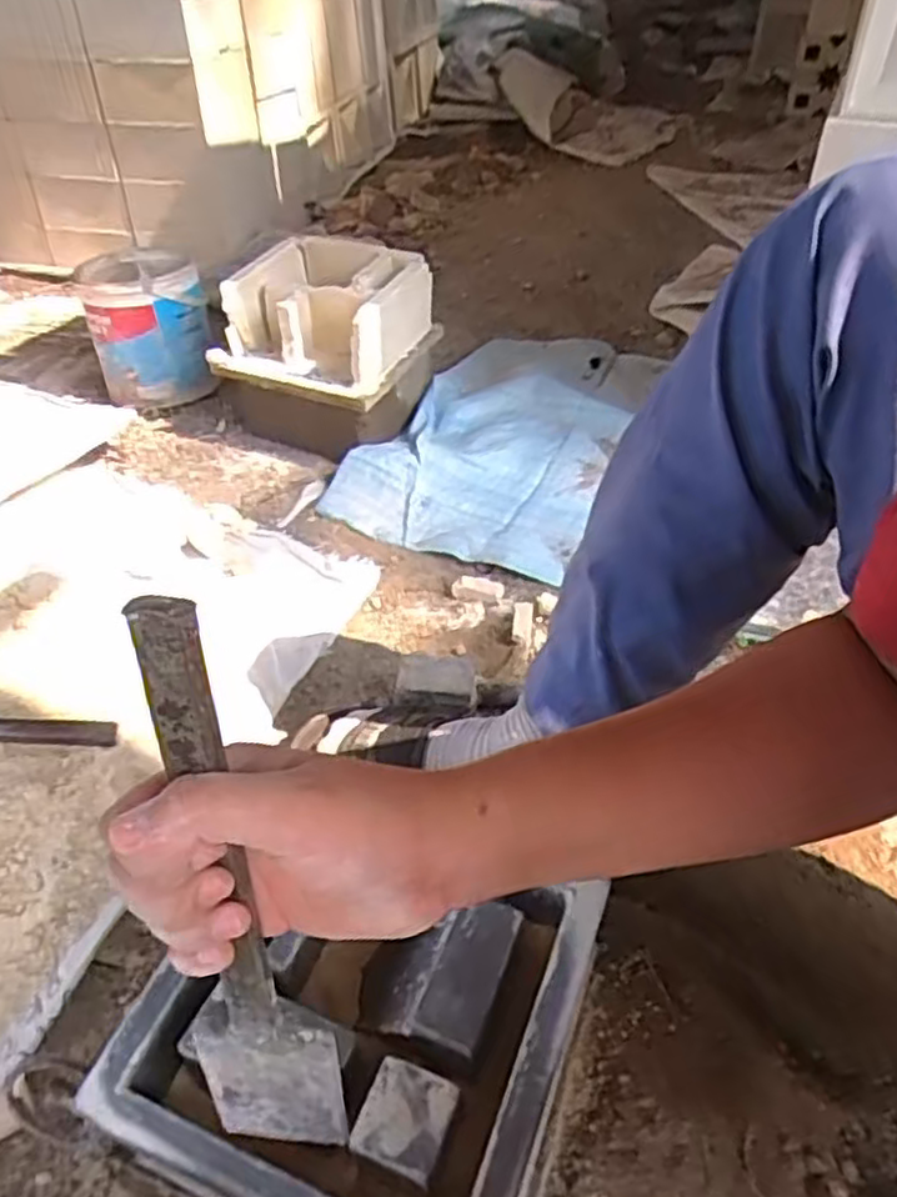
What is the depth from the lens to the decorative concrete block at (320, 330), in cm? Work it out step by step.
Edges: (221, 307), (433, 307)
True size across the view ≈ 29.2 cm
Apparent size = 433 - 221 = 212 px
Focal length ≈ 830 px
Distance from the camera = focal length * true size / apparent size = 830 * 29.2 / 212 = 114.3 cm
